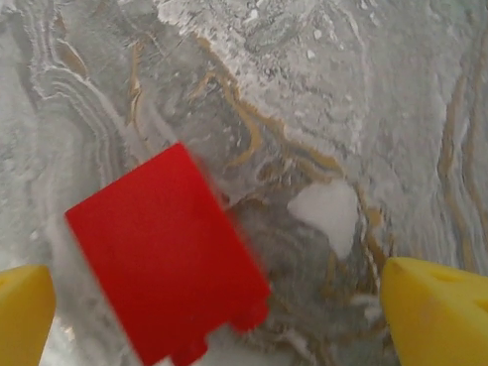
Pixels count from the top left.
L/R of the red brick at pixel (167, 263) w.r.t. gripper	left
